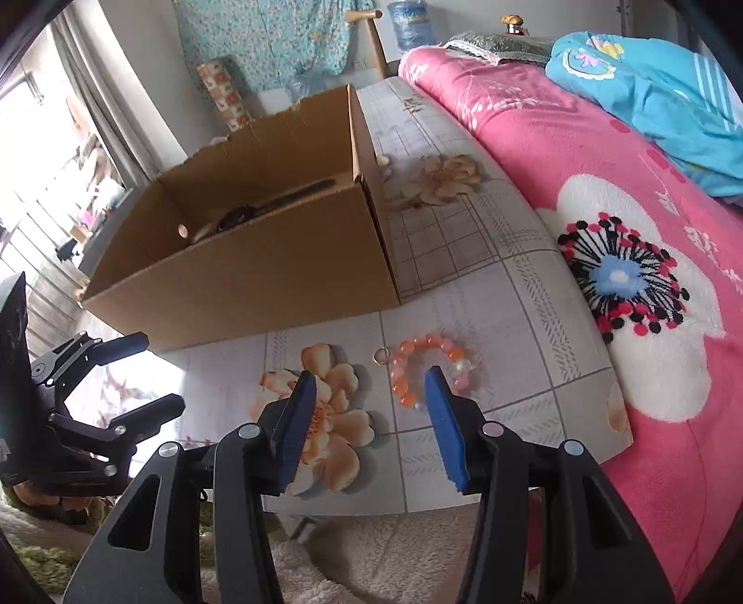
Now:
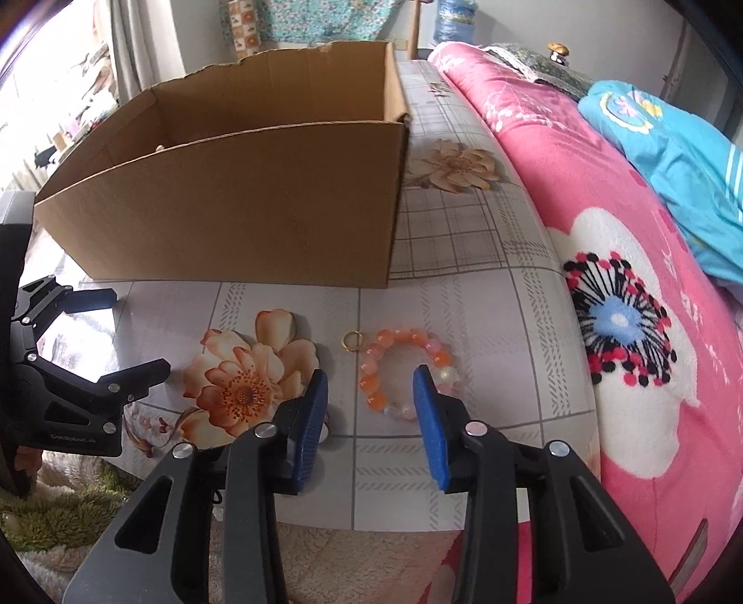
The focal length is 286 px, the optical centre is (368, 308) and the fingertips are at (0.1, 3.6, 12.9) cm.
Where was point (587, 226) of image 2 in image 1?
[571, 197]
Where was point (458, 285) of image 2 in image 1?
[460, 288]
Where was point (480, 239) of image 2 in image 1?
[473, 241]
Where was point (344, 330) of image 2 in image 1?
[373, 349]
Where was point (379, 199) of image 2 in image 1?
[364, 245]
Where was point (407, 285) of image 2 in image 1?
[417, 299]
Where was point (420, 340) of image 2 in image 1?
[435, 343]
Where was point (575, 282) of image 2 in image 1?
[570, 253]
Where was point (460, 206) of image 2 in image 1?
[451, 216]
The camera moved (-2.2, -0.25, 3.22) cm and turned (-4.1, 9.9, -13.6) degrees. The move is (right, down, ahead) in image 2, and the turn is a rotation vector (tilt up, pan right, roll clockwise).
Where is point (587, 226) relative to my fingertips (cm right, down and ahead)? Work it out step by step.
In image 1: (571, 197)
Lens distortion: too large to triangulate
Depth ≈ 18.3 cm
Right of the camera ≈ 18.6 cm
Down from the camera ≈ -6.9 cm
From the fingertips = (right, down, depth) − fingertips = (18.6, -6.9, 18.3) − (0.1, 3.6, 12.9) = (18.5, -10.5, 5.4) cm
Between the fingers? no
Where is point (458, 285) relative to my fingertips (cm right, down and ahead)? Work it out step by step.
In image 1: (460, 288)
Lens distortion: small
Without the rotation = (460, 288) rotated by (4.1, -9.9, 13.6) degrees = (413, 284)
Shift in x = 413 − 458 = -45 px
Pixels from centre = 413 − 368 = 45 px
Depth = (focal length × move right − pixels from centre × move ahead) ÷ shift = (286 × (-2.2) − 45 × 3.22) ÷ (-45) = (-629.2 − 144.9) ÷ (-45) = -774.1 ÷ (-45) = 17.2 cm
Right of the camera ≈ 5.6 cm
Down from the camera ≈ -1.4 cm
From the fingertips = (right, down, depth) − fingertips = (5.6, -1.4, 17.2) − (0.1, 3.6, 12.9) = (5.5, -5.0, 4.3) cm
Between the fingers? no
